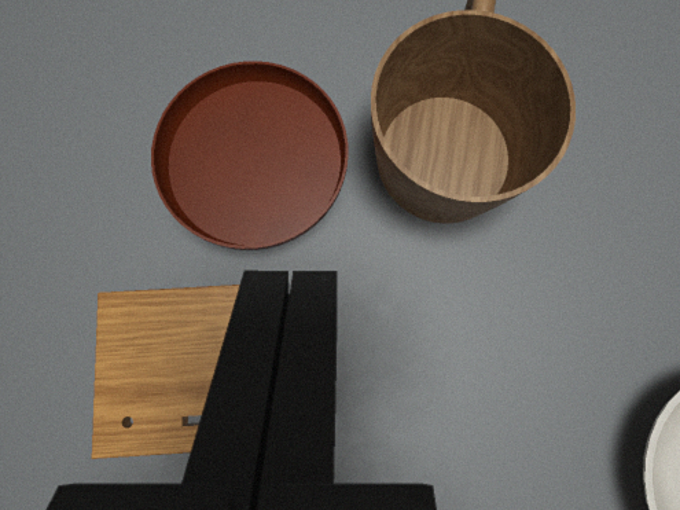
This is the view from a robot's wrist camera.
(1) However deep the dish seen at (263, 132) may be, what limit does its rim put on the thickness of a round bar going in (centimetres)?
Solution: around 9.1 centimetres
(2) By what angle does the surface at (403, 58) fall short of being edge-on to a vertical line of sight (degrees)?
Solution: around 4 deg
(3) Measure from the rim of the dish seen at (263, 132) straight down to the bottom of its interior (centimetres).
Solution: around 1.4 centimetres
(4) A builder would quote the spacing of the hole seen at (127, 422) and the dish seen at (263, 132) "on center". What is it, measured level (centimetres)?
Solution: around 13.3 centimetres
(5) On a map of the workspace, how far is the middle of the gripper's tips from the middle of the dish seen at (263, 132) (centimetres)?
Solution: around 9.0 centimetres
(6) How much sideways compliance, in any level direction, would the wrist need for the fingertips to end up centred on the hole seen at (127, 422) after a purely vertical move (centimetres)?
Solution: around 9.5 centimetres
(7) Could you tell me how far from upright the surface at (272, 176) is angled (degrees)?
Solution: around 90 deg
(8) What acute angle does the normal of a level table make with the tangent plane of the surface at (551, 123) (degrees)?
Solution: around 5 deg
